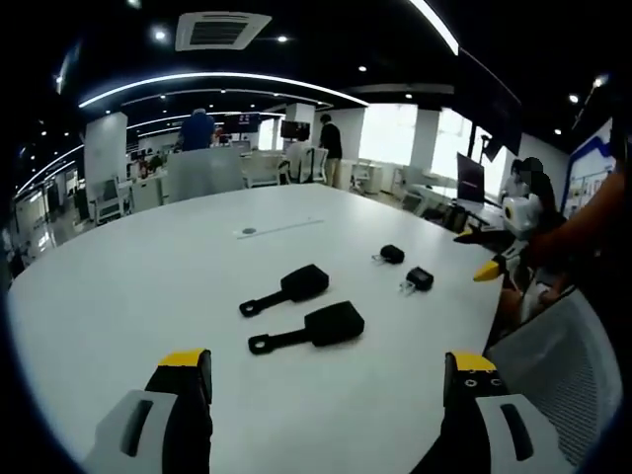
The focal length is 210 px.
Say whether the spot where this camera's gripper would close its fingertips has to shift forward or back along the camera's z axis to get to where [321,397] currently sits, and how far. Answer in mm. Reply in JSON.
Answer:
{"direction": "forward", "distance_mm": 75}

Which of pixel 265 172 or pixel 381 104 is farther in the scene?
pixel 381 104

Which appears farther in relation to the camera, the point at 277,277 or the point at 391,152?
the point at 391,152

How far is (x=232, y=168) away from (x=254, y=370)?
1125mm

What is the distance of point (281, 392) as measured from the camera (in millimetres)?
191

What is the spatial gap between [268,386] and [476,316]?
0.379 metres

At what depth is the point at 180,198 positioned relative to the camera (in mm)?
881

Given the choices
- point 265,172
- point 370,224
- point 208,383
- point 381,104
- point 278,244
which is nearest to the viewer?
point 208,383

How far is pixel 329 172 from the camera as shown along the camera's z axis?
145.73 inches

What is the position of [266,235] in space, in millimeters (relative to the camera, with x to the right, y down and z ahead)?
(-155, -44, 535)

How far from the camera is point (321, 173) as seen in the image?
9.970ft

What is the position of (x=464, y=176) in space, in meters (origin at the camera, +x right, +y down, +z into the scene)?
(0.645, -0.352, 0.764)

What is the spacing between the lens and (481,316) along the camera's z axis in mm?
315

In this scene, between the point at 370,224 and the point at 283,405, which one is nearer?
the point at 283,405

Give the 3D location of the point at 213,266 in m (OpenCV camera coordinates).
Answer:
(-0.230, 0.029, 0.388)

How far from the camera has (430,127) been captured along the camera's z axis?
350.4 cm

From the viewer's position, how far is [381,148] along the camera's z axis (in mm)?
4516

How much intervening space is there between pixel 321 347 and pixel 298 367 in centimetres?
4.4

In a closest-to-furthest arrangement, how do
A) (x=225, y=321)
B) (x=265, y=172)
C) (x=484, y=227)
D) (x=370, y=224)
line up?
(x=225, y=321) → (x=484, y=227) → (x=370, y=224) → (x=265, y=172)

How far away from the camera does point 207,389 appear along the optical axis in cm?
7.0

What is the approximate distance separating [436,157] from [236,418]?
15.697 ft

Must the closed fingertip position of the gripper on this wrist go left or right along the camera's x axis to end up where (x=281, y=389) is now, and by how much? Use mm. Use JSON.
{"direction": "left", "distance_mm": 52}

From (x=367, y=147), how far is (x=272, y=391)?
5.507m

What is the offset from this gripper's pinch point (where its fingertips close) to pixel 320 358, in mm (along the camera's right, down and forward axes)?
(-9, 76, 124)

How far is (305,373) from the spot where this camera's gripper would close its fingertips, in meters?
0.136

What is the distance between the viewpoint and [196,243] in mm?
463

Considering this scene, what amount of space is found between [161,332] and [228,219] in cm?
45.5
